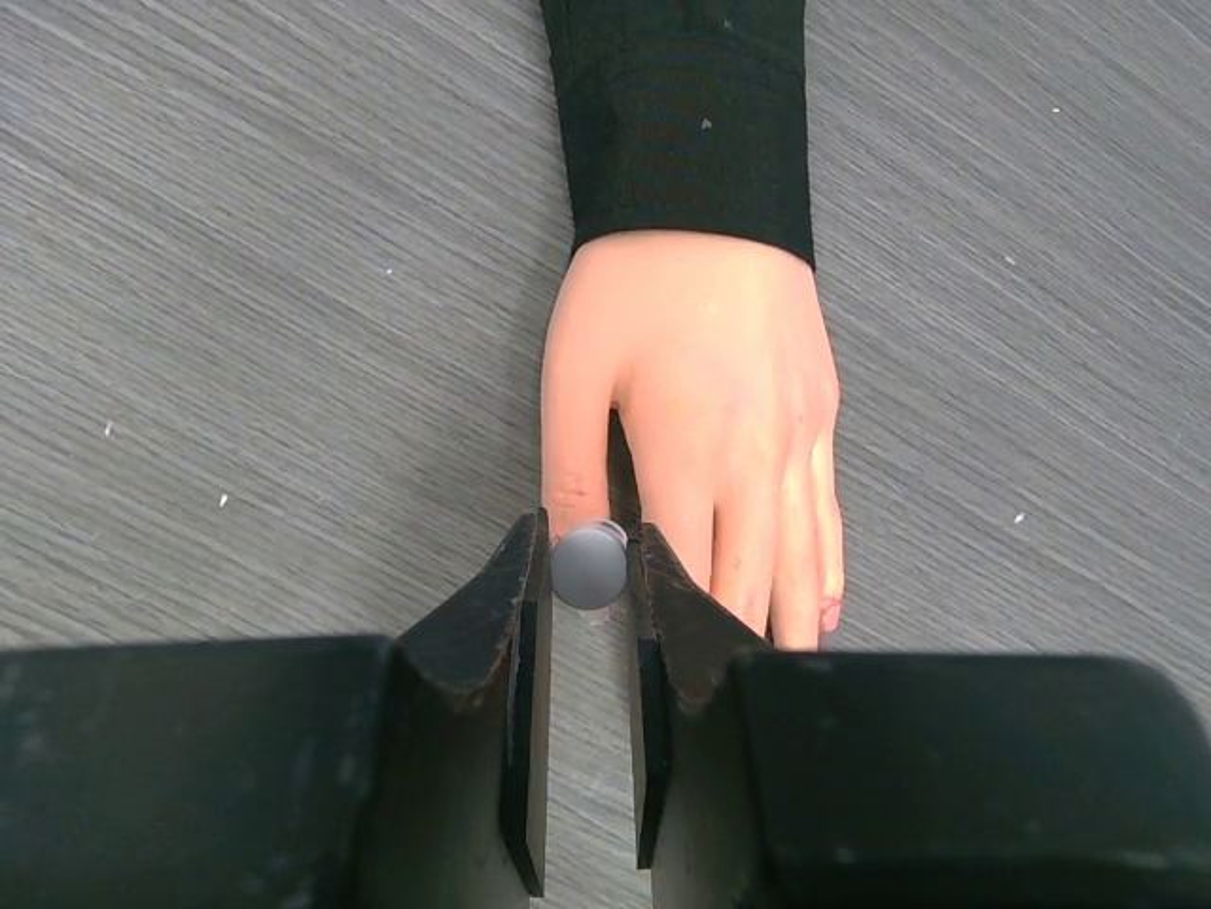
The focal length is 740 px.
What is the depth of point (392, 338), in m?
0.211
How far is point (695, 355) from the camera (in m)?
0.185
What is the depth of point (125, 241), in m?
0.198
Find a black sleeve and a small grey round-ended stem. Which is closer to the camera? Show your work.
Black sleeve: at (684, 103), depth ~ 18.6 cm
Small grey round-ended stem: at (591, 557), depth ~ 14.1 cm
Comparison: 14.1 < 18.6
Answer: small grey round-ended stem
